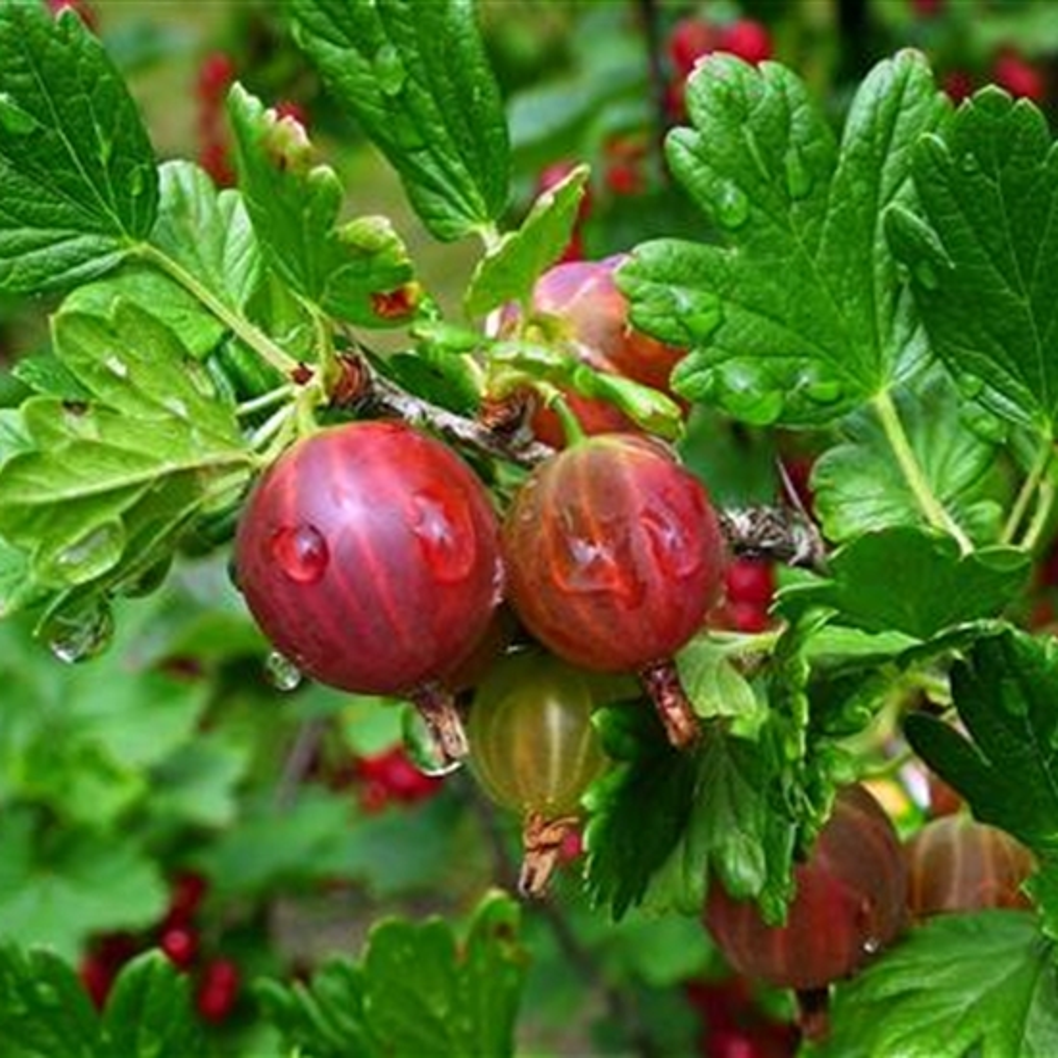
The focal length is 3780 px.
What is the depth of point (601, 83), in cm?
60.9
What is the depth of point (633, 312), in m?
0.287
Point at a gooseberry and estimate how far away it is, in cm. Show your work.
Pixel: (374, 564)
Edge pixels: (312, 437), (462, 753)
Apparent size = √((462 - 312)² + (753 - 437)²) = 350 px
True size ≈ 2.5 cm
Distance = focal length × true size / apparent size = 3780 × 2.5 / 350 = 27.0 cm
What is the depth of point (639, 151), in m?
0.595
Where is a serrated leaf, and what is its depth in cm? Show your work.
Pixel: (787, 241)
Edge pixels: (753, 422), (803, 87)
Apparent size = √((803 - 753)² + (422 - 87)²) = 339 px
True size ≈ 2.6 cm
Distance = focal length × true size / apparent size = 3780 × 2.6 / 339 = 29.0 cm
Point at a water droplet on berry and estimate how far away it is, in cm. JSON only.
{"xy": [443, 533], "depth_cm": 26.5}
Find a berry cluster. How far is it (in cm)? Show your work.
Pixel: (174, 949)
Edge pixels: (89, 949), (237, 966)
Apparent size = √((237 - 89)² + (966 - 949)²) = 149 px
True size ≈ 2.2 cm
Distance = focal length × true size / apparent size = 3780 × 2.2 / 149 = 55.8 cm
